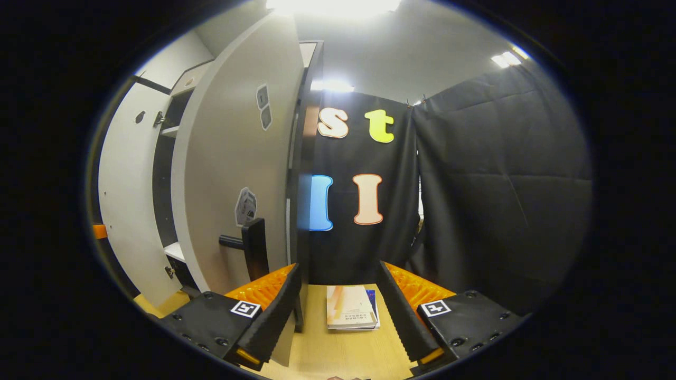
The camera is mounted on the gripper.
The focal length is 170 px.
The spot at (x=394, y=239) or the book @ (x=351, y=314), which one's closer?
the book @ (x=351, y=314)

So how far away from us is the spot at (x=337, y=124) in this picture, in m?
About 0.866 metres.

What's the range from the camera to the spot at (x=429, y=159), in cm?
Its depth is about 82.2 centimetres.

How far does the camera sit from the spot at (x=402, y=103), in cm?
About 100.2 centimetres from the camera.

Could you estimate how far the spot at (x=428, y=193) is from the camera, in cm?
83.3 centimetres or so.

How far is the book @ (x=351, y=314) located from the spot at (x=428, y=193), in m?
Roughly 0.767 metres.

